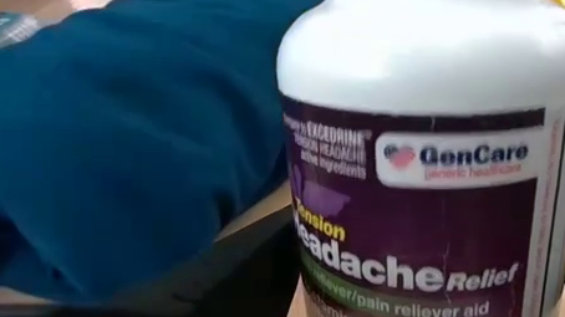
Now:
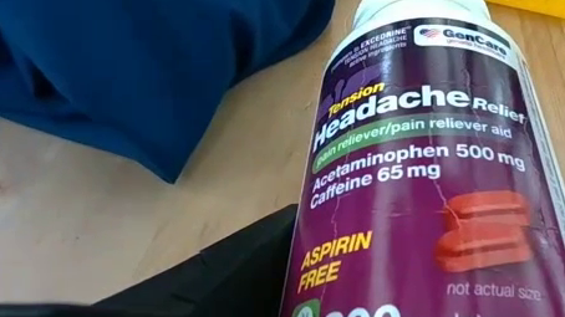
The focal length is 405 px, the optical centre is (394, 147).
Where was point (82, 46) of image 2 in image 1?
[94, 246]
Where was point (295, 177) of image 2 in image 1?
hidden
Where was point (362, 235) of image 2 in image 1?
out of view
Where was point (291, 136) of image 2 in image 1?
hidden
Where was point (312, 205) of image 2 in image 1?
moved
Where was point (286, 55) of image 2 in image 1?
[264, 196]
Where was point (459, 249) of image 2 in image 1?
out of view
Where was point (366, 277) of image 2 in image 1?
out of view
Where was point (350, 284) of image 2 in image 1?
out of view
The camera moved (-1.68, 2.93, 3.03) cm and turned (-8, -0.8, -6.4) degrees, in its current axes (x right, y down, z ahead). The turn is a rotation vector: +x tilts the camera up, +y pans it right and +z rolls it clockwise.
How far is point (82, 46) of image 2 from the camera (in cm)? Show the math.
In image 1: (94, 246)
Lens distortion: small
Without the rotation = (94, 246) rotated by (8, 0.8, 6.4) degrees = (102, 155)
Shift in y = 155 - 46 = 109 px
Pixels from centre = 155 - 147 = 8 px
Depth = (focal length * move down - pixels from centre * move ahead) / shift = (405 * 2.93 - 8 * 3.03) / 109 = (1186.65 - 24.24) / 109 = 1162.41 / 109 = 10.7 cm
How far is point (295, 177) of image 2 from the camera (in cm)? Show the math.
In image 1: hidden, so can't triangulate
Estimated depth ≈ 14.1 cm
